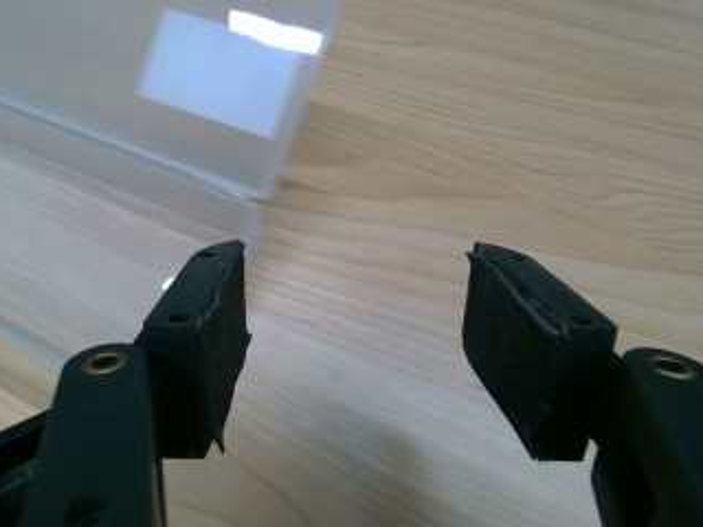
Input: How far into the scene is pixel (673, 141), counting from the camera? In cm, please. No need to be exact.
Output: about 22 centimeters
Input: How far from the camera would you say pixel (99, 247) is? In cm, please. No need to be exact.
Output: about 16 centimeters
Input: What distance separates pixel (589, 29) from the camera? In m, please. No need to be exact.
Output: about 0.27 meters
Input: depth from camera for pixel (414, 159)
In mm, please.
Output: about 197 millimeters
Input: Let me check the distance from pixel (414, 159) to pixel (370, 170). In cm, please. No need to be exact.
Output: about 2 centimeters
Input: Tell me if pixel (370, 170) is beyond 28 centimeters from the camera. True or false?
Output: false
